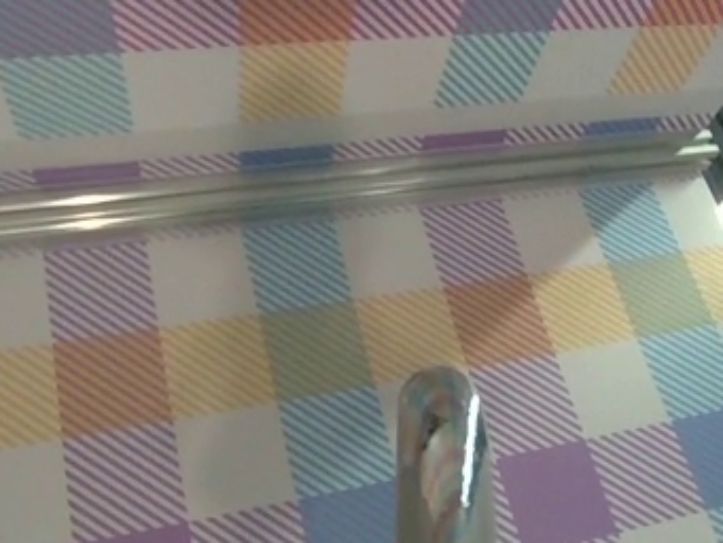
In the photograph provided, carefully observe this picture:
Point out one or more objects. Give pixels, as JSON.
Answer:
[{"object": "padlock", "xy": [439, 482]}]

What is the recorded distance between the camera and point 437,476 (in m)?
0.069

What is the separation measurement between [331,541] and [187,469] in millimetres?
132

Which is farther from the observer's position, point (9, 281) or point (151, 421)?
point (9, 281)

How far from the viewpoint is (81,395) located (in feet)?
2.305

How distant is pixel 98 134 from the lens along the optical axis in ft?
2.365

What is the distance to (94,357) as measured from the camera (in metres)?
0.721

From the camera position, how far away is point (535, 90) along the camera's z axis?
0.798 metres

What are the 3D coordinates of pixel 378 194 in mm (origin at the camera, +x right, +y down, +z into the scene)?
(18, -74, 828)

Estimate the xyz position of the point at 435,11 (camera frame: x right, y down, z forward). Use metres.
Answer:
(0.060, -0.206, 0.684)

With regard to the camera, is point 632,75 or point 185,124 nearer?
point 185,124

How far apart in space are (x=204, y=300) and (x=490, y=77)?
327 mm

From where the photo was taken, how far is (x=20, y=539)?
0.637 metres

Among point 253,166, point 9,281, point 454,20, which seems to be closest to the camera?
point 454,20

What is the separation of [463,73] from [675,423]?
37.5cm

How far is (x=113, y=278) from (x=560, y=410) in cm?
42.1

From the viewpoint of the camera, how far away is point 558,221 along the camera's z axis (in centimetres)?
86.0

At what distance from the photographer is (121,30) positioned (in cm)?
63.4
